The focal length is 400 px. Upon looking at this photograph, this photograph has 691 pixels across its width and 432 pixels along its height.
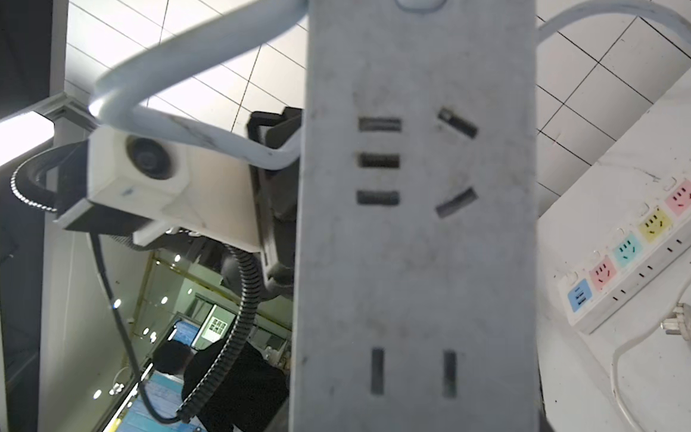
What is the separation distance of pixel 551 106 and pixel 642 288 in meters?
0.33

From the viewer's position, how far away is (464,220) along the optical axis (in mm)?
69

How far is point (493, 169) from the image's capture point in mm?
68

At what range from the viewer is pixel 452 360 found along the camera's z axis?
0.229 ft

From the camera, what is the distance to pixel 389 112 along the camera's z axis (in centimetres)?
7.1

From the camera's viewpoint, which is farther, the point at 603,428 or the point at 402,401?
the point at 603,428

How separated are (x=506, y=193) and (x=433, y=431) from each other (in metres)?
0.04

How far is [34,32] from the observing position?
2355 millimetres

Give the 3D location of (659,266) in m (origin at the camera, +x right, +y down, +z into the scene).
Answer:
(0.368, 0.056, 0.421)

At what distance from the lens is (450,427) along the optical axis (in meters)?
0.07

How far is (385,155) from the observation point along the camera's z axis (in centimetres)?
7.2

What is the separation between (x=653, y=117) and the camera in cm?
54.1

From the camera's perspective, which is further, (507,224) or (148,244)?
(148,244)

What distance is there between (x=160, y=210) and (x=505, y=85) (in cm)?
15.6

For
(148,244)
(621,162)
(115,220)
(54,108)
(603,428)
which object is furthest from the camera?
(54,108)

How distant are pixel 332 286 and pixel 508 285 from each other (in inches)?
1.23

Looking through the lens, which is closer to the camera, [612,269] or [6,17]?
[612,269]

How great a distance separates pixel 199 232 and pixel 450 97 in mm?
160

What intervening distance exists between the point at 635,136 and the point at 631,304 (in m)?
0.27

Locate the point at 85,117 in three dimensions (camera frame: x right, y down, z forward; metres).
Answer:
(-0.516, -0.192, 0.900)

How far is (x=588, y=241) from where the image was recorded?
1.860 ft

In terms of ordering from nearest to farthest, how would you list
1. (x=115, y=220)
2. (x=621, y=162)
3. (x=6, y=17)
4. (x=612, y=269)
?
(x=115, y=220) < (x=612, y=269) < (x=621, y=162) < (x=6, y=17)

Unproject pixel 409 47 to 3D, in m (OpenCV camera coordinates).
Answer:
(0.012, -0.029, 0.071)
